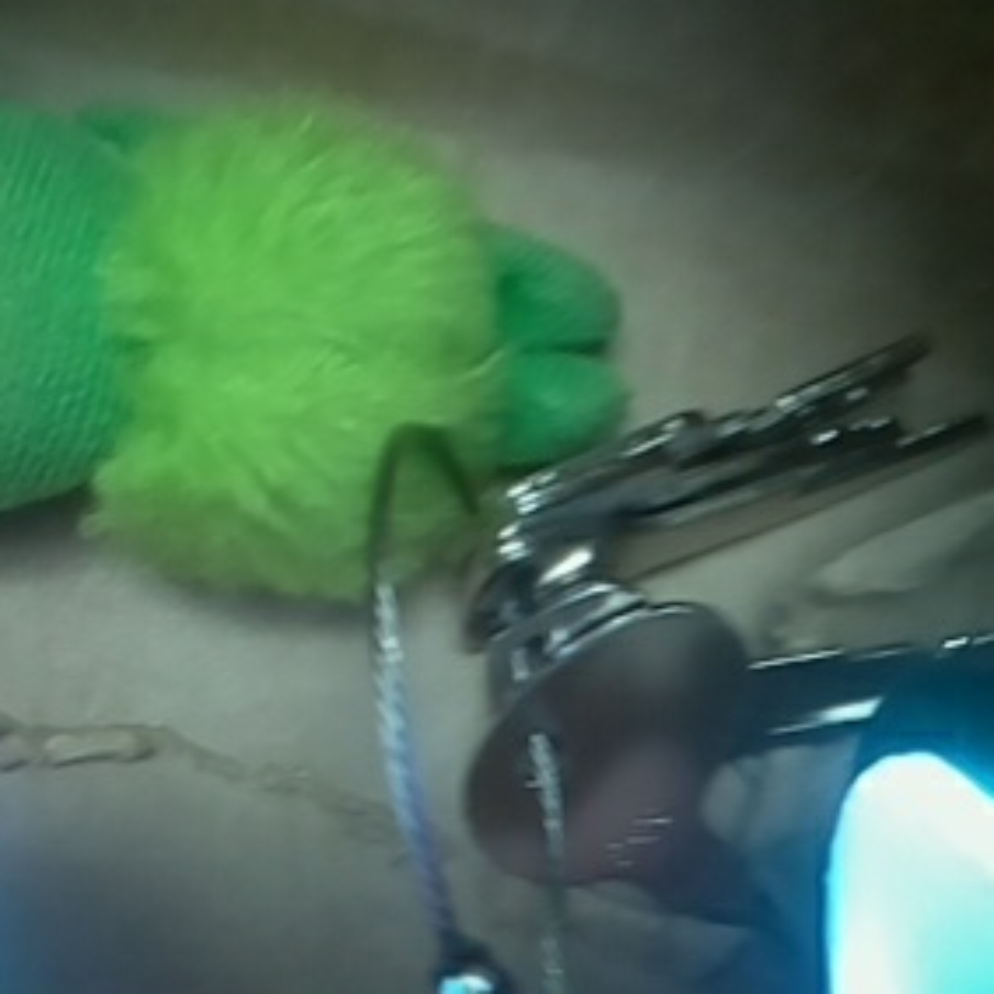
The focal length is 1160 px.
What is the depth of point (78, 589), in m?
0.117
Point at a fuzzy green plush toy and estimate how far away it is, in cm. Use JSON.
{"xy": [180, 316], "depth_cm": 9.1}
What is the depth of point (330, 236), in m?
0.093
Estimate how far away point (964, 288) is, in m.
0.122
